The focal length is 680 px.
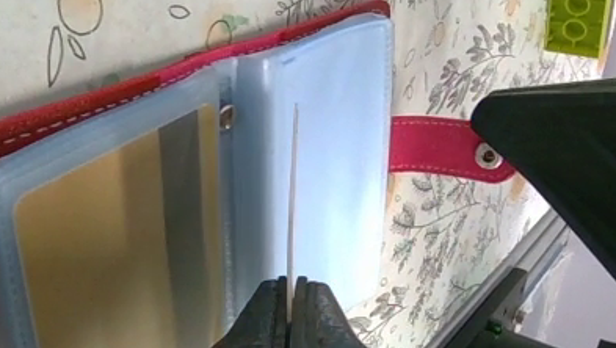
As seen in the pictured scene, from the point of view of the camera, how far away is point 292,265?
0.173 meters

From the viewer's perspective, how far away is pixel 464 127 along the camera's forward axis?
23.0cm

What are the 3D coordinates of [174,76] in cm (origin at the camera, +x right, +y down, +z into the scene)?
(-2.8, -2.0, 14.1)

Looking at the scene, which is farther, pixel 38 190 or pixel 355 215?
pixel 355 215

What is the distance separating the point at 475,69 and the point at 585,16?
0.117 meters

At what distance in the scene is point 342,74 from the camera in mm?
183

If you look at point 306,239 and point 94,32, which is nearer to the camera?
point 94,32

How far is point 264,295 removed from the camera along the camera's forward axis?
0.126m

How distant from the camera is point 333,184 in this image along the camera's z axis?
194 mm

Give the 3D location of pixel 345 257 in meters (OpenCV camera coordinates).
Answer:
(0.012, 0.027, 0.213)

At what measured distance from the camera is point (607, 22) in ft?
1.261

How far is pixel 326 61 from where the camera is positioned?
17.4 cm

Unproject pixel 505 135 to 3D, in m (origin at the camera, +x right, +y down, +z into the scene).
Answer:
(0.064, -0.012, 0.219)

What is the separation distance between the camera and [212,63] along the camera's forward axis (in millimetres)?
150

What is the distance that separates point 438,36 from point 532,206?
27.6 cm

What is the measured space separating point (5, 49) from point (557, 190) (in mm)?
167

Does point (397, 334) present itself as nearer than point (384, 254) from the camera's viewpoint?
No

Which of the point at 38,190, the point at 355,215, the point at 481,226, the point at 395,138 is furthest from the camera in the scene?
the point at 481,226

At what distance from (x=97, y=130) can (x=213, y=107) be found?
0.033 meters

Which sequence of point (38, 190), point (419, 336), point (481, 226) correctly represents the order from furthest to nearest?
point (481, 226) > point (419, 336) > point (38, 190)

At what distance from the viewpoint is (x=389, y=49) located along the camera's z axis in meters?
0.206

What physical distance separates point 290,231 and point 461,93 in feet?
0.517
